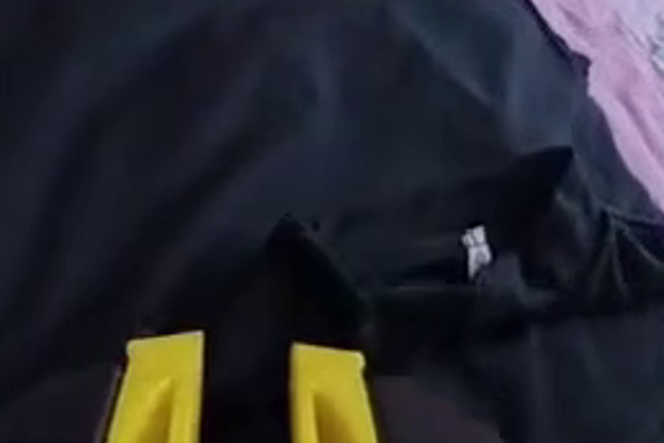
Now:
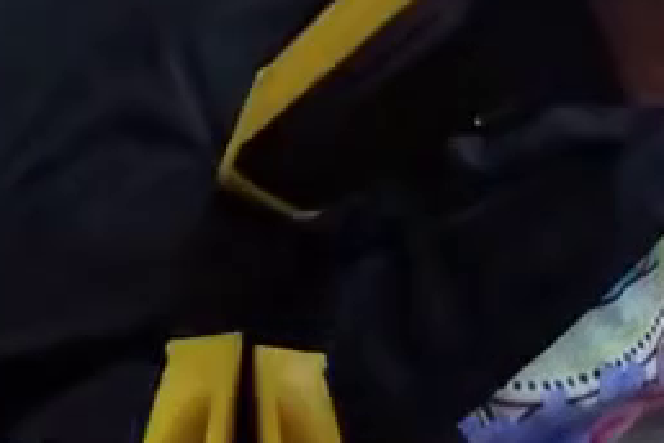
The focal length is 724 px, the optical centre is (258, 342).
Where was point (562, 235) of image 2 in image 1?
out of view
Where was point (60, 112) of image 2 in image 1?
[357, 271]
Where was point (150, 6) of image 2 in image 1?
[409, 214]
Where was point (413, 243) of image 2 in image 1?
[538, 431]
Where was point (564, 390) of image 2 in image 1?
out of view
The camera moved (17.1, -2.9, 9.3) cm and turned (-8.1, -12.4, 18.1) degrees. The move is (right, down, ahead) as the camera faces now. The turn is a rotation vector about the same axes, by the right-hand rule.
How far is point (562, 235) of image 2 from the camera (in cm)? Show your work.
Match in image 1: out of view, so can't triangulate
Depth by eye ≈ 24.0 cm
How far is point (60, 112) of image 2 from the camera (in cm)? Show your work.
Match in image 1: (357, 271)
Lens distortion: too large to triangulate
Depth by eye ≈ 24.0 cm
